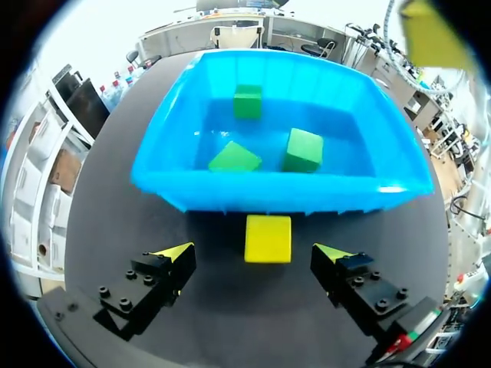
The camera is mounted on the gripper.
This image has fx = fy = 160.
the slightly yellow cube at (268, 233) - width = 2.9 centimetres.
